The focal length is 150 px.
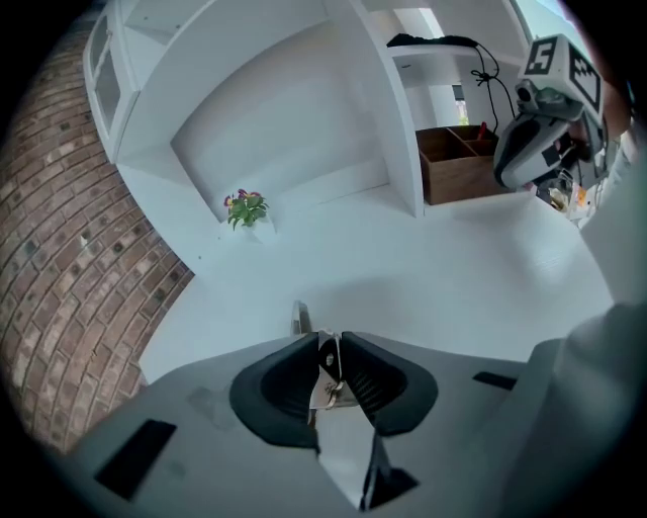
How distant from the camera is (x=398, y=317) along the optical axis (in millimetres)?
138

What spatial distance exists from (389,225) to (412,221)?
0.04 metres

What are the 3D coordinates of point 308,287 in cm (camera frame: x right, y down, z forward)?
(-2.4, 4.3, 21.7)

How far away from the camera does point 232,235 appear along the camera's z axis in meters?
0.58

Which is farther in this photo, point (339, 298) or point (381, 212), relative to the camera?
point (381, 212)

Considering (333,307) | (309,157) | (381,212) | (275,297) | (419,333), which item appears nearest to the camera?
(419,333)

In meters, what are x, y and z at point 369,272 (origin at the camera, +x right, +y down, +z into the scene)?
(0.058, 0.019, 0.197)

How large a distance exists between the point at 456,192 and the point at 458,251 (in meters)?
0.12

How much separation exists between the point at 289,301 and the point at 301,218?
29.2 centimetres

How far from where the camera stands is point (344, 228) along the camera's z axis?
305 millimetres

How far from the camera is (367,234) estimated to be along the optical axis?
0.26 meters

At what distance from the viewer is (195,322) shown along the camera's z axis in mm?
254

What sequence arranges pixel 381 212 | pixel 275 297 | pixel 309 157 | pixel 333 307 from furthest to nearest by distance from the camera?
pixel 309 157 > pixel 381 212 > pixel 275 297 > pixel 333 307

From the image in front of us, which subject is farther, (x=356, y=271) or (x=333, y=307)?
(x=356, y=271)

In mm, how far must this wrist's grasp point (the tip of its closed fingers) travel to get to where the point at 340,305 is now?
67

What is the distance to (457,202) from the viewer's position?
0.21 meters

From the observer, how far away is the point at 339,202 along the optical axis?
1.383 feet

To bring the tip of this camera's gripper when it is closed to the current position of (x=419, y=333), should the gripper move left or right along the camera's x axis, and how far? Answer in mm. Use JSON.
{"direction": "right", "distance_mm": 78}

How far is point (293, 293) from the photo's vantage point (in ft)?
0.72

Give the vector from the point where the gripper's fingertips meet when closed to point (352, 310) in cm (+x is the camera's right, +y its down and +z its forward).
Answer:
(2.2, 0.5, 5.5)

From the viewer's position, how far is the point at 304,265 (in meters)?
0.26

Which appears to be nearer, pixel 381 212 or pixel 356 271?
pixel 356 271

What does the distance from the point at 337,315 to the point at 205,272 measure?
0.49 metres

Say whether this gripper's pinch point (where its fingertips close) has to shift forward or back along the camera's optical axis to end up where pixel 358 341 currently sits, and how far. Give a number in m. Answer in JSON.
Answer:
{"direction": "back", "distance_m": 0.024}

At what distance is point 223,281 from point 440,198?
48.8 centimetres

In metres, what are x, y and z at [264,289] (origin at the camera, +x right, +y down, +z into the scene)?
(-0.106, 0.055, 0.252)

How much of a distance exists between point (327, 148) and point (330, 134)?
4.6 centimetres
